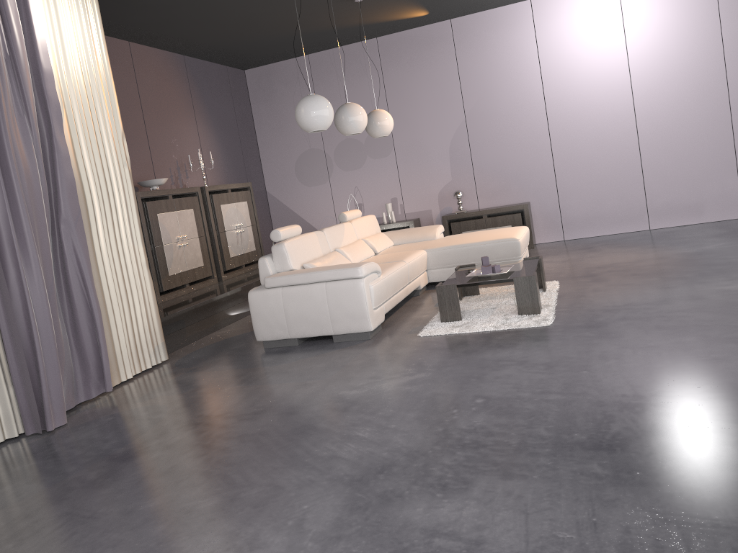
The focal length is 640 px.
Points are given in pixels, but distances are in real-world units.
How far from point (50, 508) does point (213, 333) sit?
321cm

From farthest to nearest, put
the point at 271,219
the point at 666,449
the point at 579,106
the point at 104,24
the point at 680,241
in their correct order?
the point at 271,219 > the point at 579,106 > the point at 680,241 > the point at 104,24 > the point at 666,449

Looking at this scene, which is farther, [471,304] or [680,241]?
[680,241]

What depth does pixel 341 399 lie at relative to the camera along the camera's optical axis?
10.8ft

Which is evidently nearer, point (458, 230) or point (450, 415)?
point (450, 415)

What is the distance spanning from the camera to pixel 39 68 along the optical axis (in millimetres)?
3882

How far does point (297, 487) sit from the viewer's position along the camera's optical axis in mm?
2372

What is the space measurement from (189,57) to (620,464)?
711 cm

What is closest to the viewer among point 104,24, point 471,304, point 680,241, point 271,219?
point 471,304

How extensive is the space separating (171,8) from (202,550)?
5197 millimetres

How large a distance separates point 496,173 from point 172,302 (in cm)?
438

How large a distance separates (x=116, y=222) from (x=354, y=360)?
2.00 m

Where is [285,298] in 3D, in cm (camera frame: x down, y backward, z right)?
(39, -463, -60)

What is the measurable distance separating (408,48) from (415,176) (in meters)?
1.67

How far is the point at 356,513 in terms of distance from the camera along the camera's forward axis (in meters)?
2.11

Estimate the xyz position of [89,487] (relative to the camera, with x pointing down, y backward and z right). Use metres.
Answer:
(1.02, -2.70, -1.18)

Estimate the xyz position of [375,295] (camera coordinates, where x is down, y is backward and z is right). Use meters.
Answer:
(0.36, -4.57, 0.05)

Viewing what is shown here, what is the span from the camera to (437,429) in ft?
8.84

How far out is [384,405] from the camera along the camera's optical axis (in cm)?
310

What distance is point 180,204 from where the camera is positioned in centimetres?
656

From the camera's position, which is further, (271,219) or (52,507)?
(271,219)

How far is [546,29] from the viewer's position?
25.5ft

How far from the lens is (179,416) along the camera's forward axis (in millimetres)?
3466
